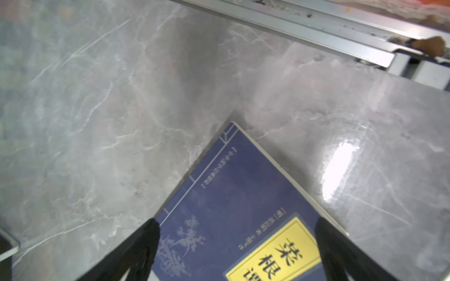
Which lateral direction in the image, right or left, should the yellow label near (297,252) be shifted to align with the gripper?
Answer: left
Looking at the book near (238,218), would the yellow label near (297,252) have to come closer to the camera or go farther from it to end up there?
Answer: farther
